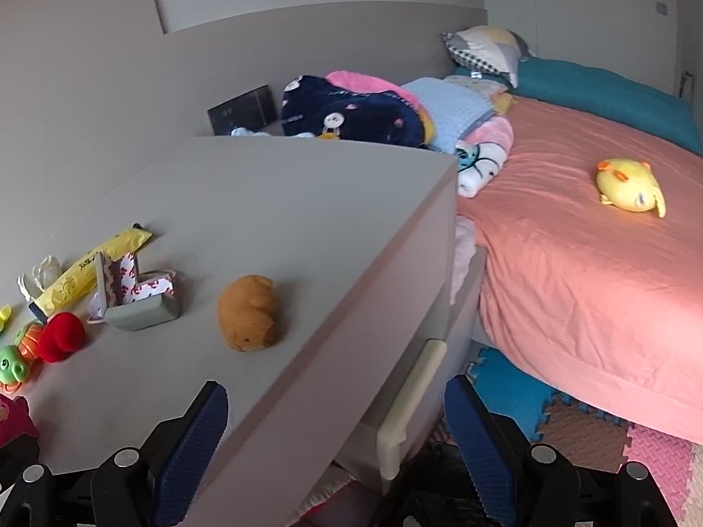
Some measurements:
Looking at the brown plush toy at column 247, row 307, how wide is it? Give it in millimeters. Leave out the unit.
35
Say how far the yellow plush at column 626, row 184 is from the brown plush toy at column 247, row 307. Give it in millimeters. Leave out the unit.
942
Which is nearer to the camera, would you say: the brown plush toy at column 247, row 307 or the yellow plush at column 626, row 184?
brown plush toy
